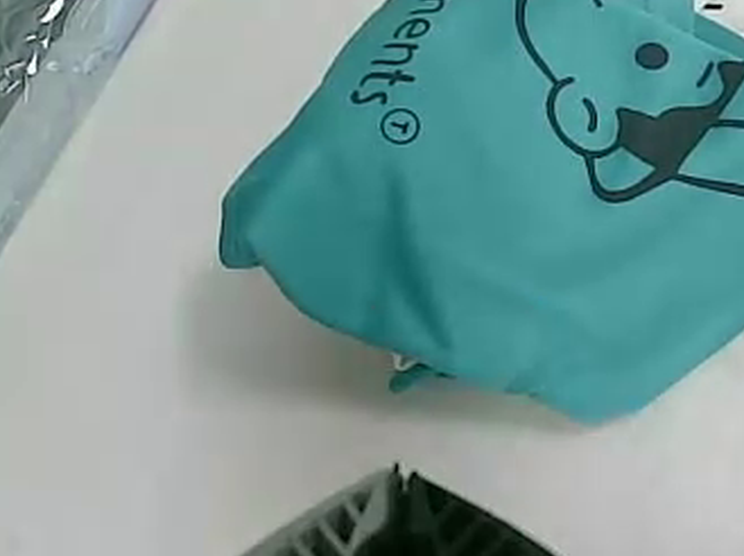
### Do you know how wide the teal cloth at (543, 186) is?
161 mm

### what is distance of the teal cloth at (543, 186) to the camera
Close to 307 mm.

